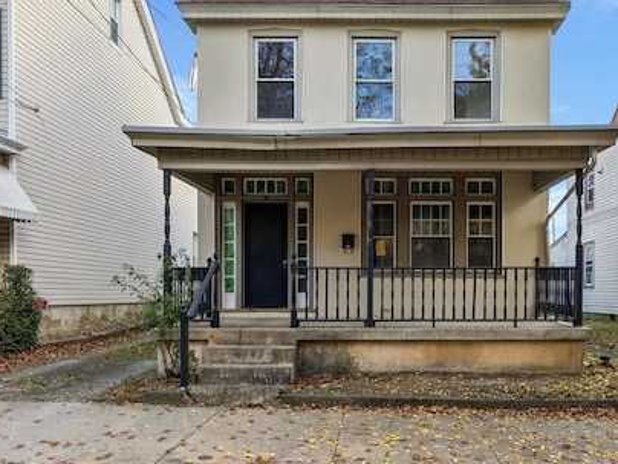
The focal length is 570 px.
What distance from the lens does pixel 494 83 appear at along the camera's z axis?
1022cm

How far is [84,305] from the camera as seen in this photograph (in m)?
14.3

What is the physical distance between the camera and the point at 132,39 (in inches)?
678

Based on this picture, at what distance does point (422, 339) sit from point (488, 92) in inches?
203

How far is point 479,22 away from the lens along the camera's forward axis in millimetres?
10166

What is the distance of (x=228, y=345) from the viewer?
26.2ft

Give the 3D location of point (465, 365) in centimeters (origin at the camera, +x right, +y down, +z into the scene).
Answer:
(219, 185, 781)

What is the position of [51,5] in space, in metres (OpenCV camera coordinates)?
(-5.54, -4.93, 12.83)

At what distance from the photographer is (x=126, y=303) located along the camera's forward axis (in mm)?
16824

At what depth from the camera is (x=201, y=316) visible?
8.81m

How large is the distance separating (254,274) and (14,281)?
4.25 meters

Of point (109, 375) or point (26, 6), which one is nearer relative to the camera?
point (109, 375)

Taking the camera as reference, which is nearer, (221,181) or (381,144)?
(381,144)

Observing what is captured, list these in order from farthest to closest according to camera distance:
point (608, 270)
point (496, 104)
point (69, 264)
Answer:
point (608, 270)
point (69, 264)
point (496, 104)

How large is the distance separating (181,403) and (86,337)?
732 cm

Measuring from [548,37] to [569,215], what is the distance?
54.5 feet

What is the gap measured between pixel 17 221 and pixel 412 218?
765cm

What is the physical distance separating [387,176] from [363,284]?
200 centimetres

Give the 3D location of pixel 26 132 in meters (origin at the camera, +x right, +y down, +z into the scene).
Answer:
(-5.62, -2.03, 12.10)

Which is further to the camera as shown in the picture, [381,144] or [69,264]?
[69,264]

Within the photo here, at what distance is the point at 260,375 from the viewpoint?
7.31 m

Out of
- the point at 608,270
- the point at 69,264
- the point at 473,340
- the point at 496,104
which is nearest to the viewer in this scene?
the point at 473,340

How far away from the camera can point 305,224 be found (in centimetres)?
1055
